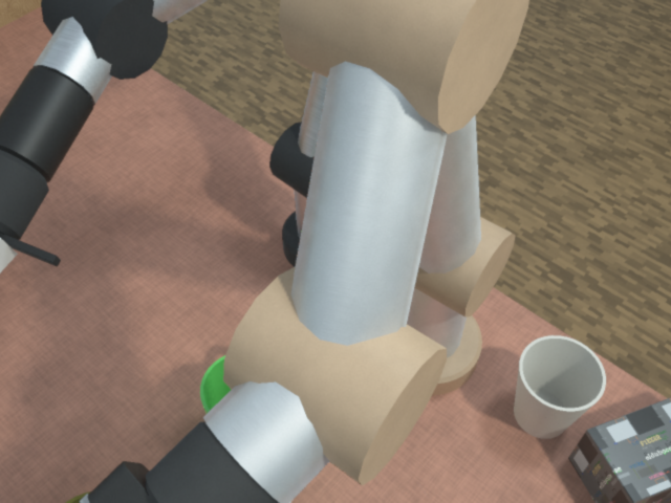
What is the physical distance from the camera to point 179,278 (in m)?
0.853

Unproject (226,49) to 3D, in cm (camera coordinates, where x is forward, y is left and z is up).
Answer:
(236.6, 36.6, 68.1)

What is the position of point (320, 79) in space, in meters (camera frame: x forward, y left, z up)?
(0.688, 0.015, 0.169)

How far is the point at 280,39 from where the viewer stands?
2.398 metres

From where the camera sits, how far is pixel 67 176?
3.151 feet

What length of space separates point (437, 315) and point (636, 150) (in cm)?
162.2

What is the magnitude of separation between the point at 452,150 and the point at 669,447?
401 mm

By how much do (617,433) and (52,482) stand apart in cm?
54.9

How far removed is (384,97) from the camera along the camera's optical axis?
0.332m

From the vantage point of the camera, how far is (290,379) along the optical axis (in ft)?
1.186

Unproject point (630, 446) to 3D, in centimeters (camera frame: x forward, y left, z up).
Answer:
(64.5, -26.9, -17.8)

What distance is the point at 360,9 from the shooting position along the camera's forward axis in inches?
12.59

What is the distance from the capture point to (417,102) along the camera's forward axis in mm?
328

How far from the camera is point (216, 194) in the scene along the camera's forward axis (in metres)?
0.937

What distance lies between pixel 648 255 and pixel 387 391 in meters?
1.668

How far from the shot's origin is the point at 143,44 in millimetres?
575

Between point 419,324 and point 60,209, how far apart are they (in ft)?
1.706

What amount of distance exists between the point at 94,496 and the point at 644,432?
50.5 cm
